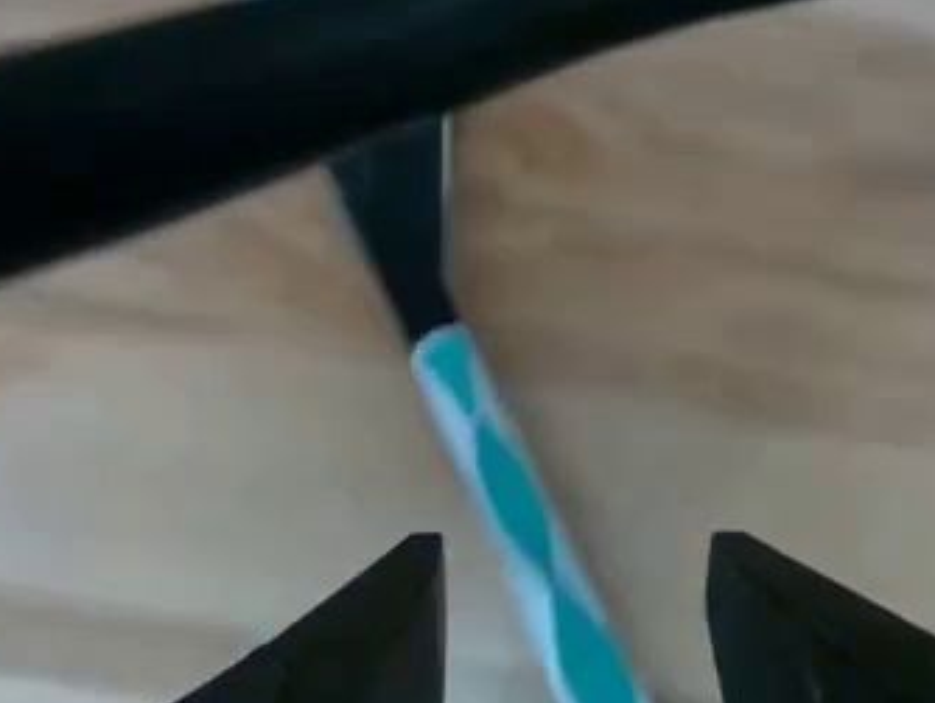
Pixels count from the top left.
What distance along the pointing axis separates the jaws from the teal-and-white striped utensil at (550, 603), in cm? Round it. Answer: around 1 cm
